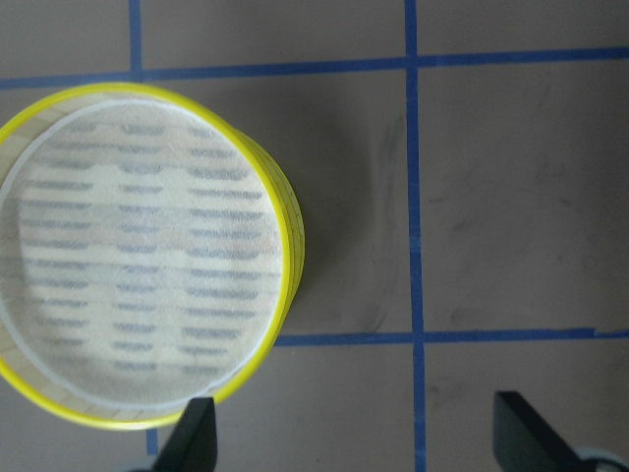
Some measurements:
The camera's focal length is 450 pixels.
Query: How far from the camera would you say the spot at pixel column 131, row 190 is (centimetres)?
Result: The spot at pixel column 131, row 190 lies at roughly 32.6cm from the camera.
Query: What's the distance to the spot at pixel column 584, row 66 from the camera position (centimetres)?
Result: Looking through the camera, the spot at pixel column 584, row 66 is about 39.5cm away.
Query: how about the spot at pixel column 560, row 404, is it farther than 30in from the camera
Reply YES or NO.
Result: NO
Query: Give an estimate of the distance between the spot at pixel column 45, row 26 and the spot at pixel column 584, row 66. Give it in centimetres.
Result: The straight-line distance between the spot at pixel column 45, row 26 and the spot at pixel column 584, row 66 is 48.3cm.
